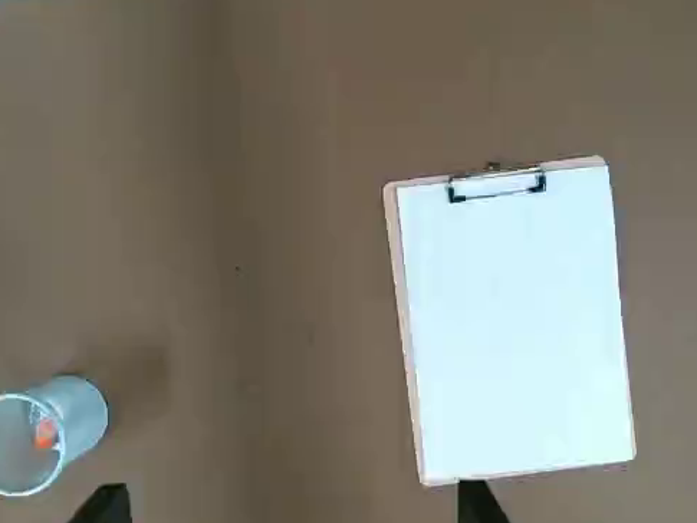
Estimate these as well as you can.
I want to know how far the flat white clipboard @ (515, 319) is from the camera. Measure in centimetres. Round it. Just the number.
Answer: 57
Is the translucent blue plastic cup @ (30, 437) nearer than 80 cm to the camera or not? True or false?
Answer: true
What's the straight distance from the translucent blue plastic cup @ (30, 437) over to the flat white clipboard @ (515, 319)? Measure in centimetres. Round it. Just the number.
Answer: 49
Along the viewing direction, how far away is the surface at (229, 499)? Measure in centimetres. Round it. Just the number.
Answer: 56
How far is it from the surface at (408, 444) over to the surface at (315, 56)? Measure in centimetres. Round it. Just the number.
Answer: 40
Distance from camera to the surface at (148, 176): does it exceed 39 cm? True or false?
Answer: true
